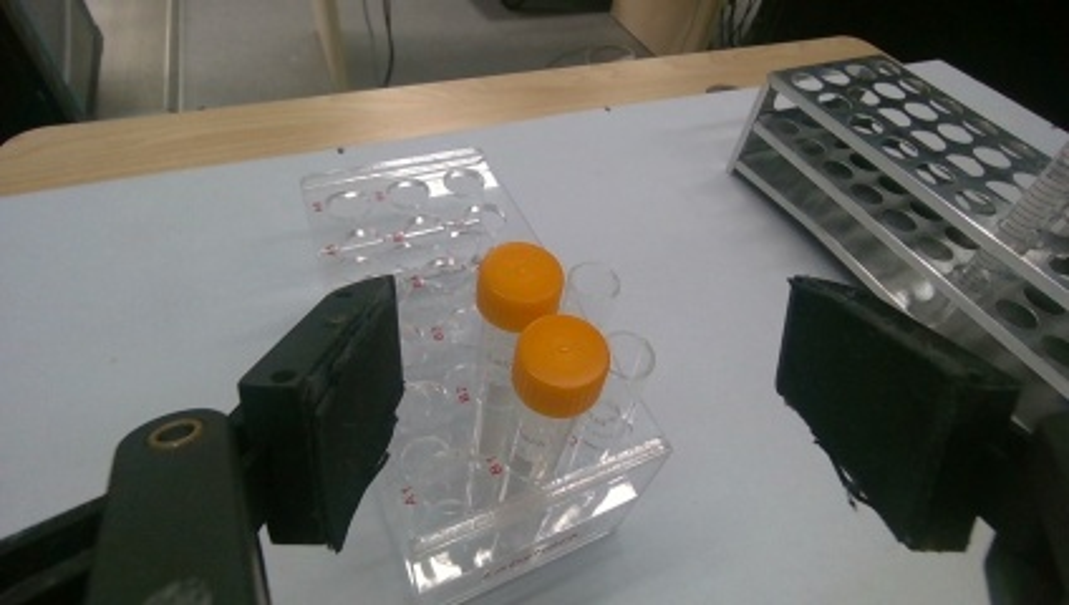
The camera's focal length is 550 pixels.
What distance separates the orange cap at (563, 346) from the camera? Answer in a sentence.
It's roughly 0.118 m from the lens.
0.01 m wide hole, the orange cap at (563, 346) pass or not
No.
